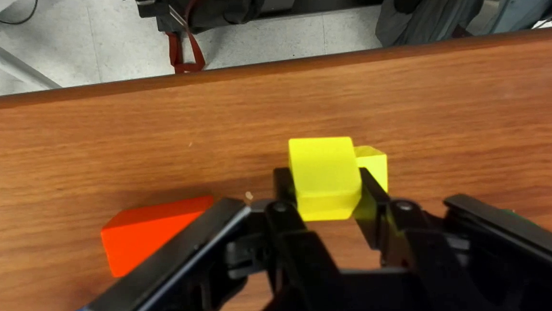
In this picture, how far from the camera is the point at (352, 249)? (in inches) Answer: about 9.2 in
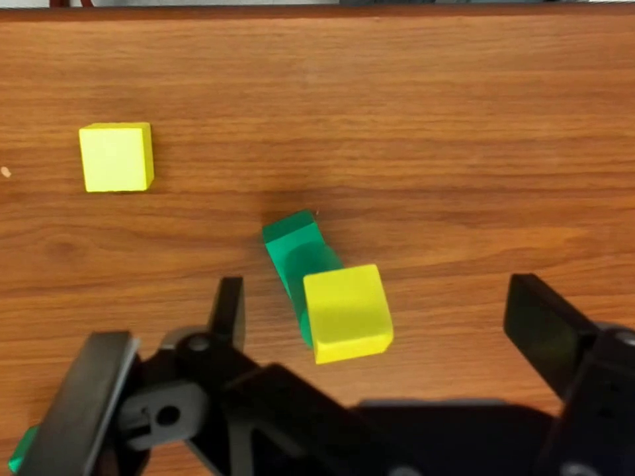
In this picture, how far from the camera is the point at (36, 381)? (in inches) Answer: about 11.5 in
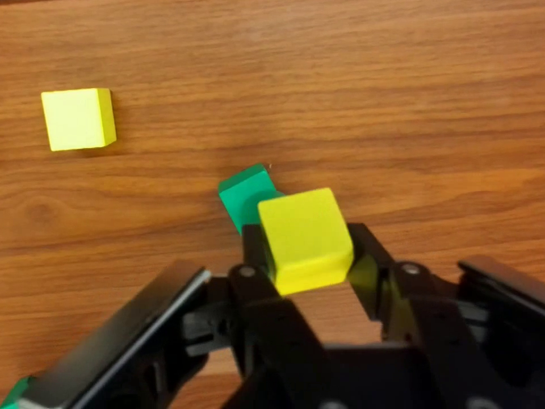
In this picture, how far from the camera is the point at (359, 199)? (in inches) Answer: about 10.6 in
